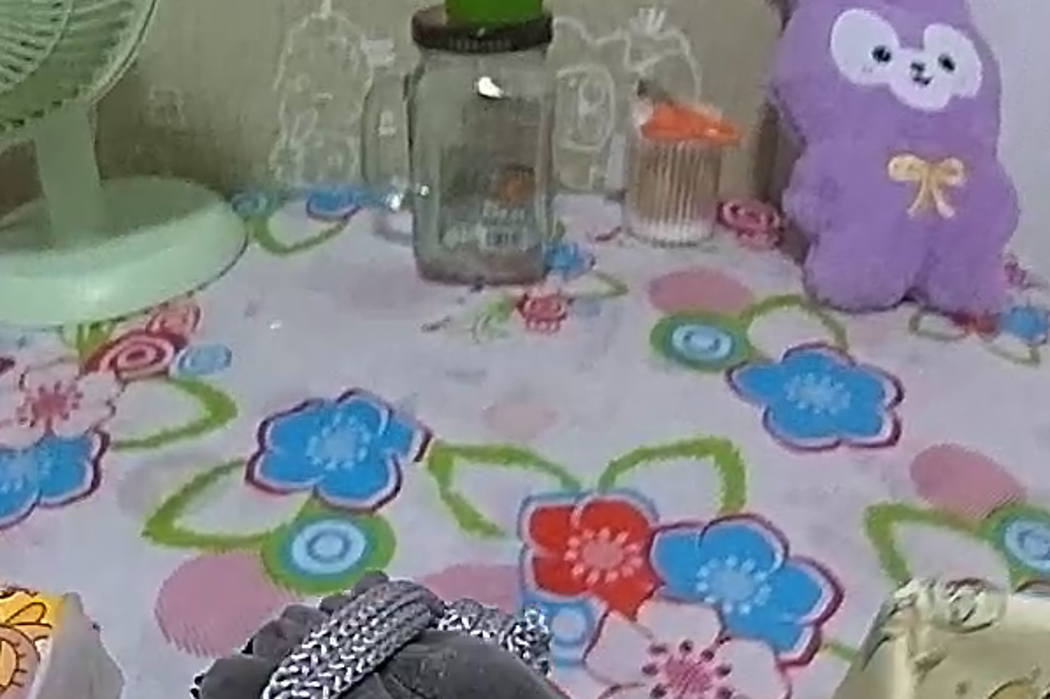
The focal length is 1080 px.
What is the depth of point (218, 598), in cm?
38.7
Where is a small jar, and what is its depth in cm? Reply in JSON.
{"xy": [481, 93], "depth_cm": 50.9}
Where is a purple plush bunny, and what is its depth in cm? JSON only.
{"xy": [901, 204], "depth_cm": 51.1}
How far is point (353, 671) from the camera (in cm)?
11.9
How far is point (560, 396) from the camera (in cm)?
48.4
